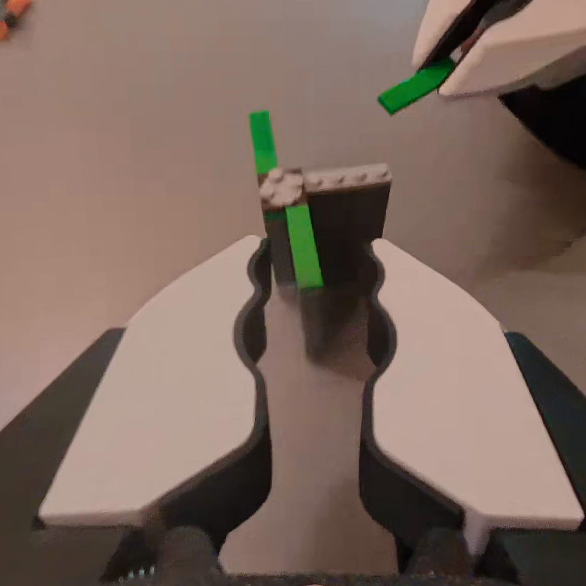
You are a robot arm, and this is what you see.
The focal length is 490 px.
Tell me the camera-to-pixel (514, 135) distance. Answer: 267 mm
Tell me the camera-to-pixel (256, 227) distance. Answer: 249 mm
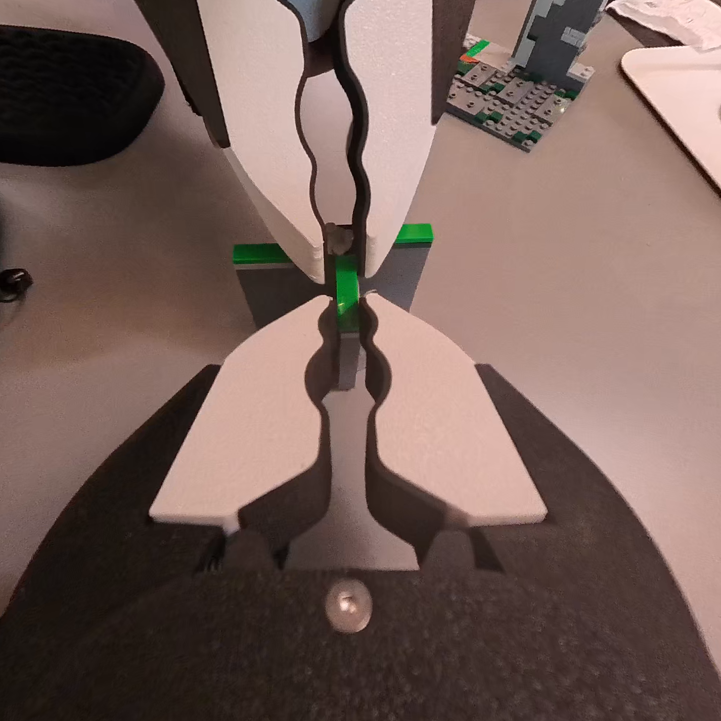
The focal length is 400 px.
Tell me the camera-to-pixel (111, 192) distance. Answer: 243 mm
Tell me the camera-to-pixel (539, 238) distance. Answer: 249 mm
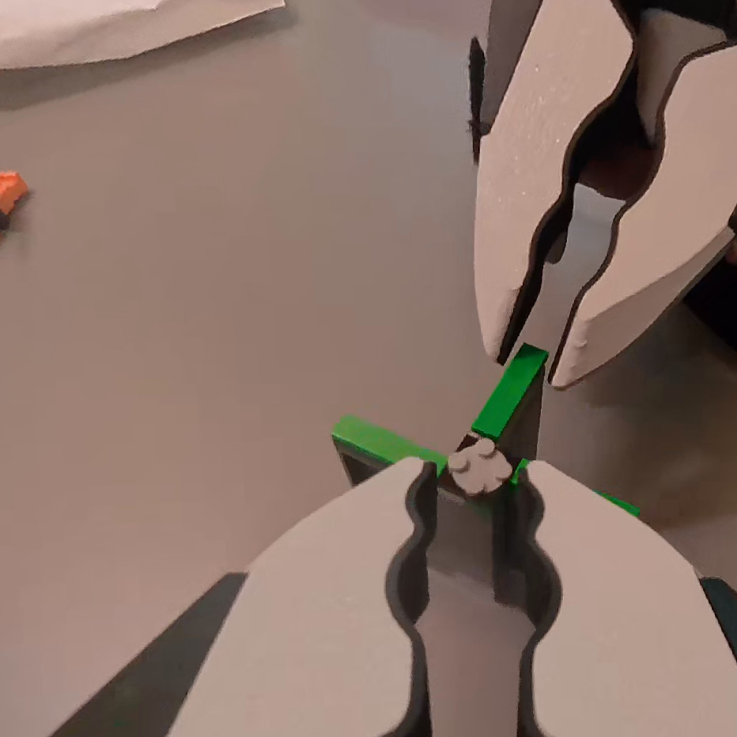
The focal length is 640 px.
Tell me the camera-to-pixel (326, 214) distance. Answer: 343 mm
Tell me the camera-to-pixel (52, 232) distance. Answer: 360 mm
